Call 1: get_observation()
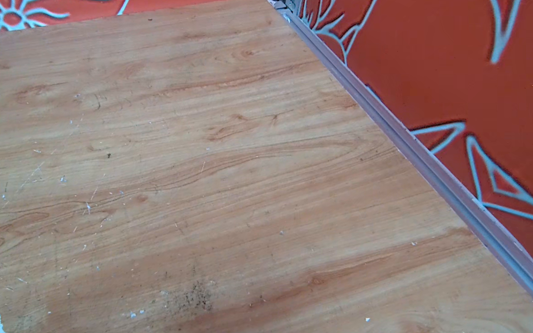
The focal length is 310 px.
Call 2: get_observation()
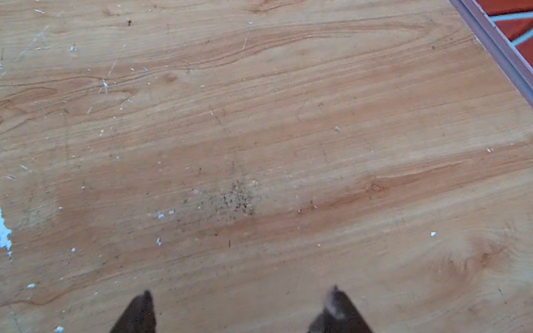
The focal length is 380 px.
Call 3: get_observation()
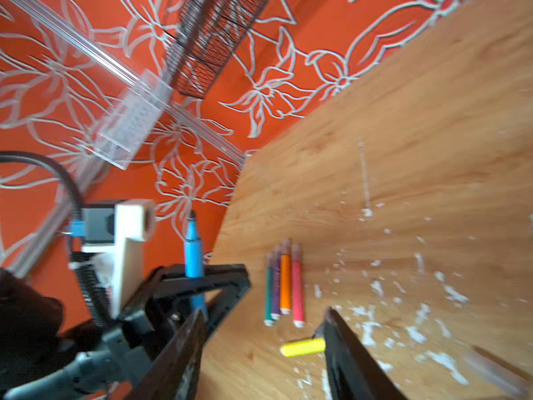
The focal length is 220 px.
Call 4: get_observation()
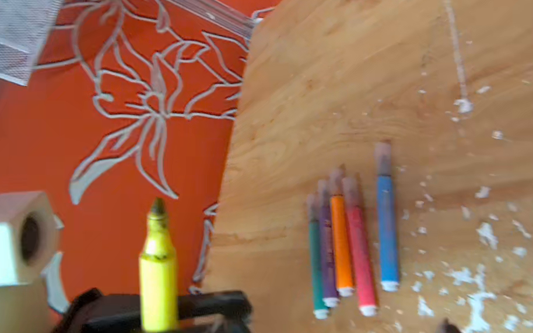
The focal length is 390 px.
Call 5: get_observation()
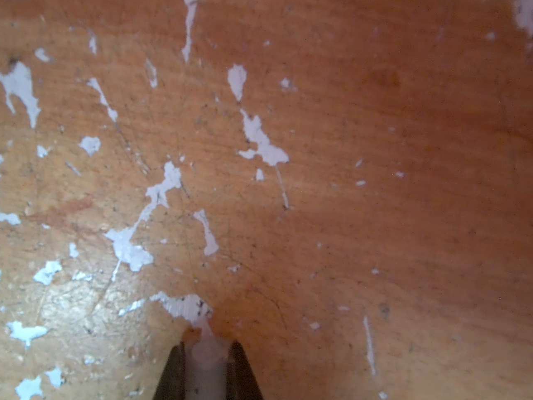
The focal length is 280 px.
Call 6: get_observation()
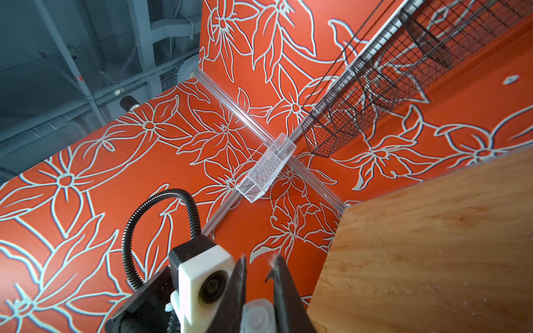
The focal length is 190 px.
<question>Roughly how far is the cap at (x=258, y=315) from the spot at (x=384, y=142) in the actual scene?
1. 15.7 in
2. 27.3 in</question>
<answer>2. 27.3 in</answer>
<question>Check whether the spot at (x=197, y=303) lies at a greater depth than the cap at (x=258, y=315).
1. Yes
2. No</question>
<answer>1. Yes</answer>
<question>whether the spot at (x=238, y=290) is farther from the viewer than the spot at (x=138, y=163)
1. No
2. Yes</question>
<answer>1. No</answer>
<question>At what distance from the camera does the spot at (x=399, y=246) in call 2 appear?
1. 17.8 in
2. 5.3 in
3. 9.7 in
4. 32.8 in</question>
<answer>3. 9.7 in</answer>
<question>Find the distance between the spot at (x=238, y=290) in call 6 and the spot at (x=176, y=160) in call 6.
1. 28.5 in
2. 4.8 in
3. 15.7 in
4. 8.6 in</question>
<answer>1. 28.5 in</answer>
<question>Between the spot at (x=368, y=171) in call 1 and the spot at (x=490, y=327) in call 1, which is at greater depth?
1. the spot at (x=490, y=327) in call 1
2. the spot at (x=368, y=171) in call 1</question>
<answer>2. the spot at (x=368, y=171) in call 1</answer>
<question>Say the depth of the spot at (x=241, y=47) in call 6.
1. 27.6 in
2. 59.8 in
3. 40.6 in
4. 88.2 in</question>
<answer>1. 27.6 in</answer>
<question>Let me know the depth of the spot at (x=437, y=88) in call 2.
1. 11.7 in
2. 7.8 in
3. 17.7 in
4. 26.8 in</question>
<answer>1. 11.7 in</answer>
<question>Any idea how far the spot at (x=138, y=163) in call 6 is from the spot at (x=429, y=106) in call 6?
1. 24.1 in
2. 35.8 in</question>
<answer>2. 35.8 in</answer>
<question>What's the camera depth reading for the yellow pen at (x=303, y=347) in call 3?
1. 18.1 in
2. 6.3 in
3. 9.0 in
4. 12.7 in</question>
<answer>4. 12.7 in</answer>
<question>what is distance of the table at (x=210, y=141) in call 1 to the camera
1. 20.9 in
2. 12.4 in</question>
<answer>2. 12.4 in</answer>
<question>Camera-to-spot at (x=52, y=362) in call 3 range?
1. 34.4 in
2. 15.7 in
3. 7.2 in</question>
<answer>3. 7.2 in</answer>
